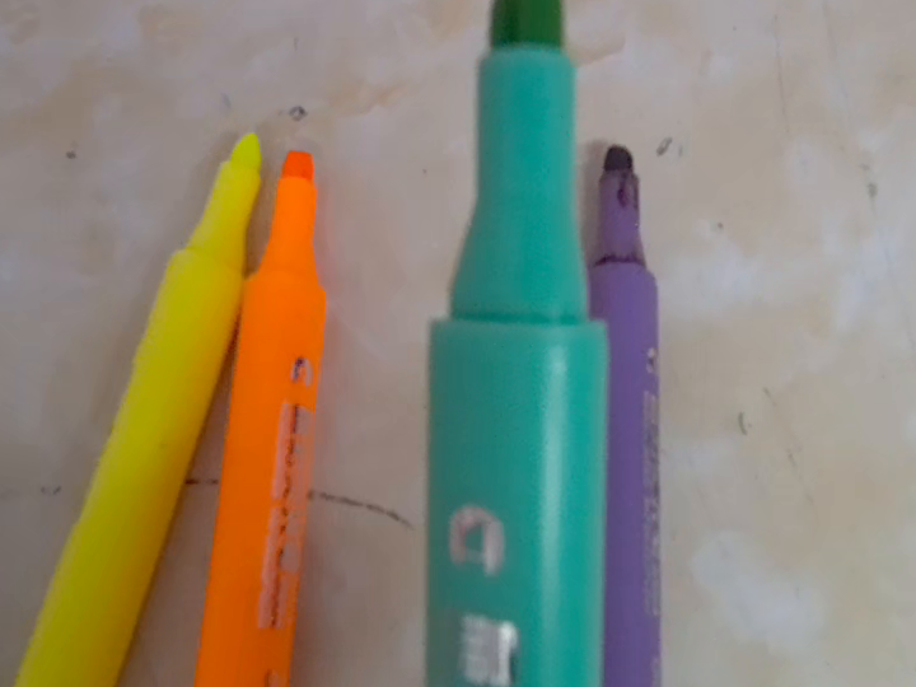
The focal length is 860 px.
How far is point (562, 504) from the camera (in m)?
0.07
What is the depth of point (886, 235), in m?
0.17
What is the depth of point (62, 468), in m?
0.16
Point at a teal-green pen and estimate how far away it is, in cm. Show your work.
Position in the image: (518, 347)
Endpoints: (429, 554), (602, 557)
Apparent size = √((602 - 429)² + (557 - 554)²) = 173 px
True size ≈ 1.4 cm
Depth = focal length × true size / apparent size = 860 × 1.4 / 173 = 7.0 cm
